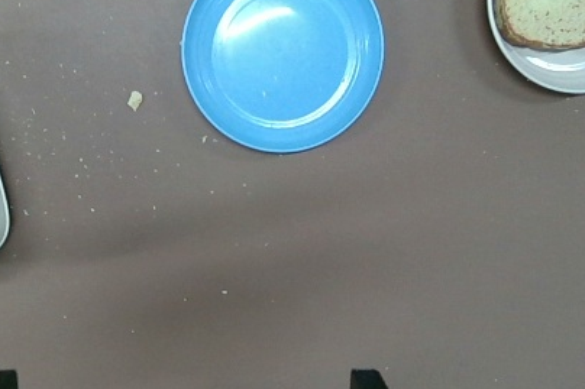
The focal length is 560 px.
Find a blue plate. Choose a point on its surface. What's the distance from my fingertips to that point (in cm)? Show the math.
Where the fingertips would meet: pixel (186, 381), depth ≈ 16.4 cm
Blue plate: pixel (283, 41), depth ≈ 56.1 cm
Forward = object depth - fingertip depth = 56.1 - 16.4 = 39.7 cm
Right of the fingertips ≈ 7.1 cm
Down from the fingertips ≈ -19.0 cm
Straight-line distance = √(forward² + right² + down²) = √(39.7² + 7.1² + (-19.0)²) = 44.6 cm
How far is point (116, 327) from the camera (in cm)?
61.2
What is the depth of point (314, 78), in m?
0.568
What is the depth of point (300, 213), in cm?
59.8
